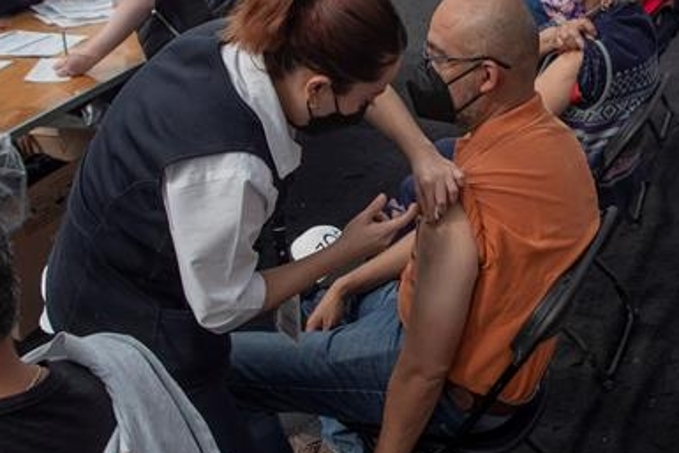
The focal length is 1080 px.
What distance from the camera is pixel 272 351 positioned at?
2404mm

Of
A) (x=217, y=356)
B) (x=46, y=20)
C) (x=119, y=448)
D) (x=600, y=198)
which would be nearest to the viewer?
(x=119, y=448)

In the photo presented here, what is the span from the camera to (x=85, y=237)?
83.1 inches

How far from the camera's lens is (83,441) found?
4.62 feet

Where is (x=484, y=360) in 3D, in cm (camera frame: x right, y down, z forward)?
(28, 26, 211)

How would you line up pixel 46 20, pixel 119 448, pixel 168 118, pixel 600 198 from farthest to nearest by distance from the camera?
1. pixel 46 20
2. pixel 600 198
3. pixel 168 118
4. pixel 119 448

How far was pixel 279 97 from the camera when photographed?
187cm

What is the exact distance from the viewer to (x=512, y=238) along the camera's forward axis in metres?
2.01

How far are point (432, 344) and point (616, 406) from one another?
128 cm

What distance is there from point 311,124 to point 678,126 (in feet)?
11.2

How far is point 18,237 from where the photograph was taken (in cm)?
338

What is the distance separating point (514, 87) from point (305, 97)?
47 cm

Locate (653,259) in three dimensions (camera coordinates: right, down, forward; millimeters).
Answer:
(1131, 123, 3791)

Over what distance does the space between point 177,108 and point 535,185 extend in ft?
2.23

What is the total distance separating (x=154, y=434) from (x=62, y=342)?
7.2 inches

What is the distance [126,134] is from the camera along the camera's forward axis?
1.94 m

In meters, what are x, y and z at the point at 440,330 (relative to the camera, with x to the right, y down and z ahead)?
(0.19, 0.19, 1.99)

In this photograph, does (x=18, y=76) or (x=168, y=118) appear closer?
(x=168, y=118)

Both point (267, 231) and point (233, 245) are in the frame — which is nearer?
point (233, 245)

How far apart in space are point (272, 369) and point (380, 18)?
0.90m

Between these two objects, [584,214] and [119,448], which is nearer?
[119,448]

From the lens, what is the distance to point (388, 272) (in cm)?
249

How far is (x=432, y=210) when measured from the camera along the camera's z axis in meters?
1.98
